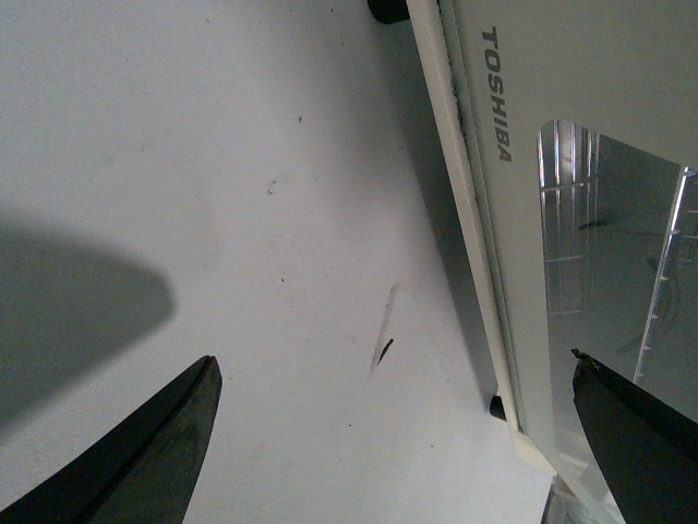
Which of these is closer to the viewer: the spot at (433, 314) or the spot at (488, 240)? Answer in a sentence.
Weighing the spot at (433, 314) against the spot at (488, 240) for camera distance, the nearer is the spot at (488, 240).

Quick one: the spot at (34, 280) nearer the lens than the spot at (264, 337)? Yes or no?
Yes

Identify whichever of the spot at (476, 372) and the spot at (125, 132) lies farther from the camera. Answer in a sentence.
Of the spot at (476, 372) and the spot at (125, 132), the one farther from the camera is the spot at (476, 372).

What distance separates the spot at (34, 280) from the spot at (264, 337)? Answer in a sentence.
distance from the spot at (34, 280) to the spot at (264, 337) is roughly 0.063 m

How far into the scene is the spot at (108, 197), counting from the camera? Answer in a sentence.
The distance between the lens and the spot at (108, 197) is 0.089 m.

